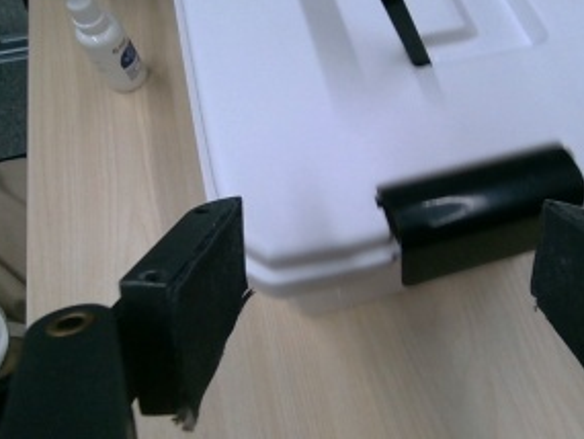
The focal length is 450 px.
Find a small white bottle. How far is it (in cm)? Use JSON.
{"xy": [101, 33], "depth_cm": 28.9}
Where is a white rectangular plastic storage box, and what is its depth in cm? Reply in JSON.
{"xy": [332, 124], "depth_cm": 15.9}
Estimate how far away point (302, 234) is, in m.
0.143
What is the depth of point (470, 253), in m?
0.152
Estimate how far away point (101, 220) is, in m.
0.298
